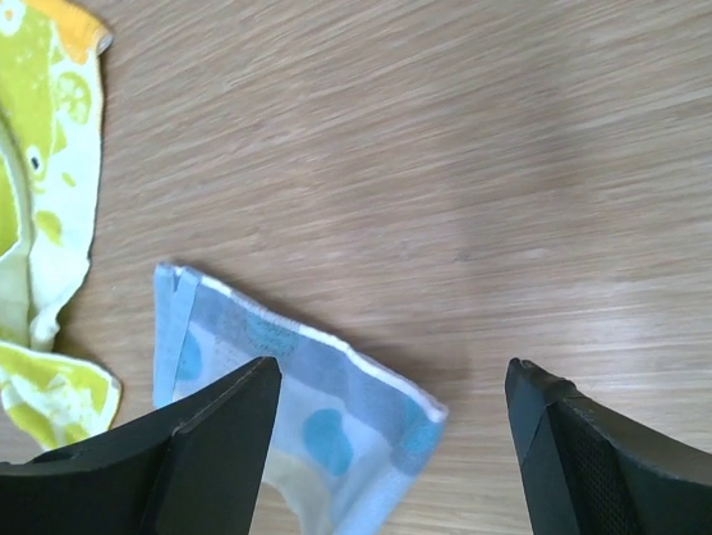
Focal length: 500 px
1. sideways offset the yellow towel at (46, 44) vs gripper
25.8 centimeters to the left
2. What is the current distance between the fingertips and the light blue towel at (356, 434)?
18.7 centimeters
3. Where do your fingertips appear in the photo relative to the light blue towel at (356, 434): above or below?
above
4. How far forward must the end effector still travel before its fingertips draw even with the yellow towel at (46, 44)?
29.9 centimeters
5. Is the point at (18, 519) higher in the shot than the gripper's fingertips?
no
